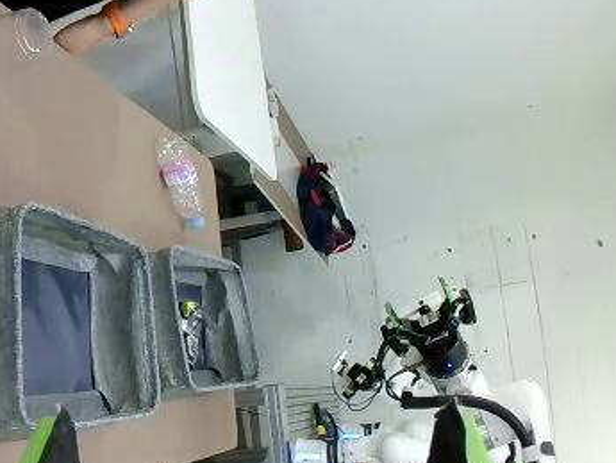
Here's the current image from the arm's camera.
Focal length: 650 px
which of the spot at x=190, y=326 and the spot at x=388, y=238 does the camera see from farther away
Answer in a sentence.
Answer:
It's the spot at x=388, y=238.
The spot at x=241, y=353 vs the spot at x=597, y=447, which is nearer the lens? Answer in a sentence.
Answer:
I'd say the spot at x=241, y=353.
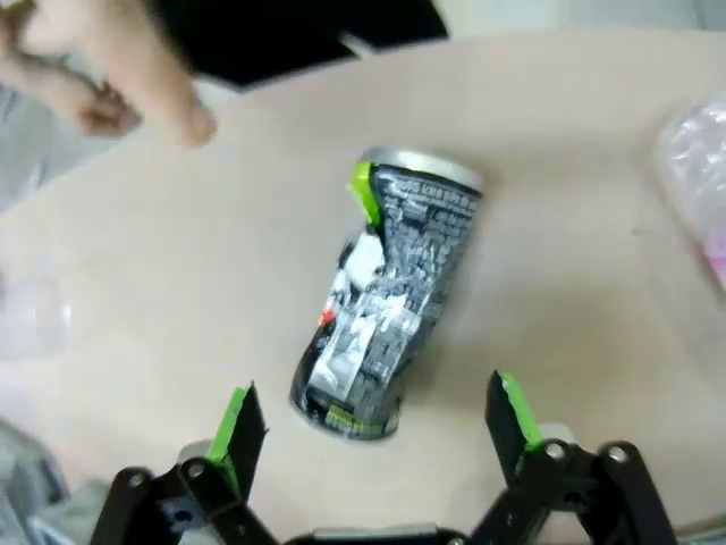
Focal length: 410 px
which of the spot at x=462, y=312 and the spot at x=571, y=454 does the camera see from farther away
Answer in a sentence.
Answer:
It's the spot at x=462, y=312.
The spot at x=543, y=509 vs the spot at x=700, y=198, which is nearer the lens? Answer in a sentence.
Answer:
I'd say the spot at x=543, y=509.
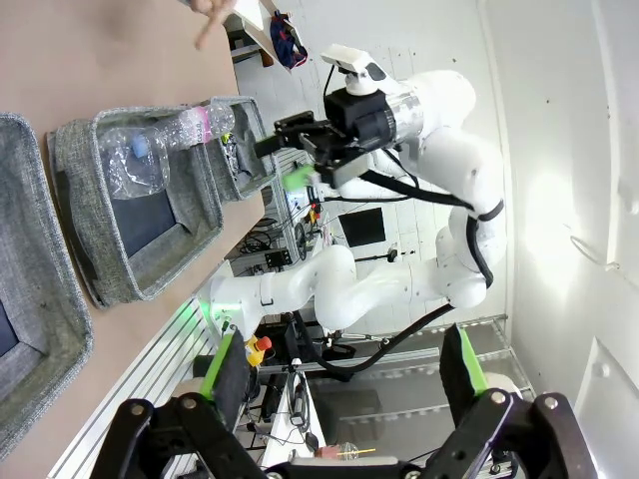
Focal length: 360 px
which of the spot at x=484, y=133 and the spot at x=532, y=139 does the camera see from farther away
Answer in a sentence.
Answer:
It's the spot at x=484, y=133.
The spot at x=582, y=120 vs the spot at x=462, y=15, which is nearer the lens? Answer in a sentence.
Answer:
I'd say the spot at x=582, y=120.
